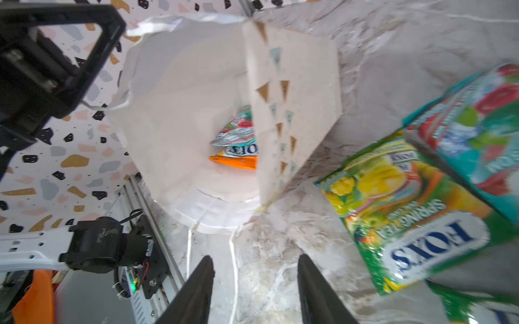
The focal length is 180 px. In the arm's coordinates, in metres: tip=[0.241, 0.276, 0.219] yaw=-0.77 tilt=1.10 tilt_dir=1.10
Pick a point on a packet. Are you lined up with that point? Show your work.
Packet: pixel (419, 224)
Spot straight below the gripper: (330, 273)
Gap right in the picture ≈ 0.107 m
Gap up in the picture ≈ 0.041 m
Picture right, in the arm's axes = (cos(yaw), sin(yaw)) = (cos(-0.77), sin(-0.77)) = (0.718, -0.696)
Picture up, in the arm's axes = (-sin(yaw), cos(yaw)) = (0.696, 0.718)
Move = gap right × picture right + gap up × picture up = 0.107 × (0.718, -0.696) + 0.041 × (0.696, 0.718) = (0.105, -0.045) m
New position = tip + move = (0.241, 0.276) + (0.105, -0.045) = (0.346, 0.231) m
Length of the move = √(0.105² + (-0.045)²) = 0.114 m
Lined up (within 0.02 m)? 0.114 ≥ 0.02, so no
